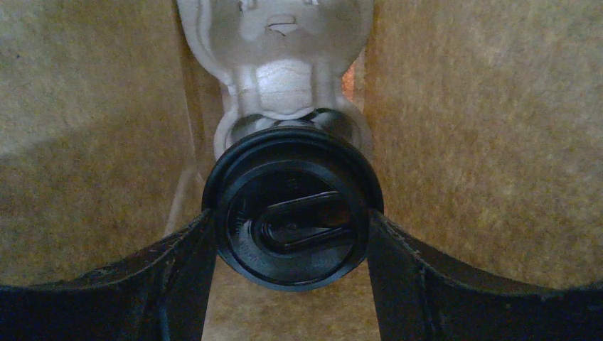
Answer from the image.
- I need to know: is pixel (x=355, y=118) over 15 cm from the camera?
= Yep
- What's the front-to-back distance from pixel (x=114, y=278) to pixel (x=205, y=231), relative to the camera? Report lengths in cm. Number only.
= 4.9
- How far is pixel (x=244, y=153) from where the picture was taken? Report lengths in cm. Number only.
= 14.3
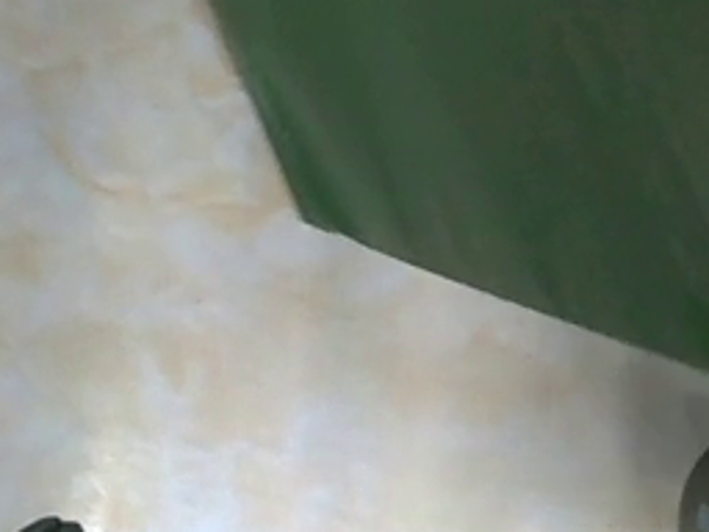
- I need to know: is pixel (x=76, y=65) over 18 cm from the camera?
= Yep
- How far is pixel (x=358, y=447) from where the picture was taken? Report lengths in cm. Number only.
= 38.1
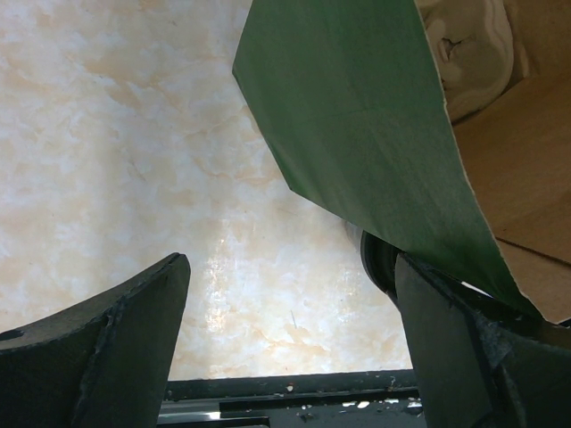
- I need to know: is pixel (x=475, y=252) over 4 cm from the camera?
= Yep
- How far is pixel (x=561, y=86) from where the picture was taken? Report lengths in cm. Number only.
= 25.2
